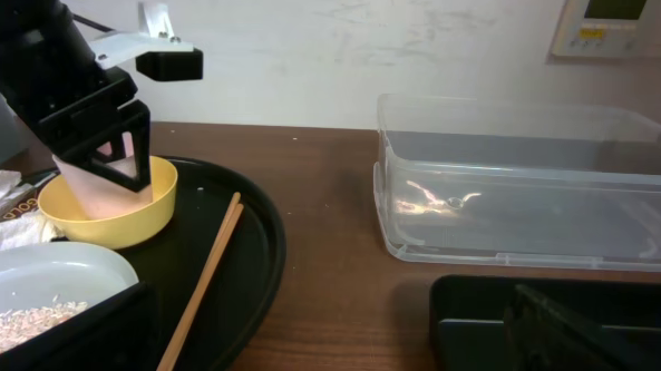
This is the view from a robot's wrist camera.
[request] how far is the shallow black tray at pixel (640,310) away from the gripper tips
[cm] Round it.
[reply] 31 cm
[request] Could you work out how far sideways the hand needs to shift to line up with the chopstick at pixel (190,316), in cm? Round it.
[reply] left by 10 cm
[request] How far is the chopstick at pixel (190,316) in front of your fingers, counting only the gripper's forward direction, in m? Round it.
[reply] 0.12 m
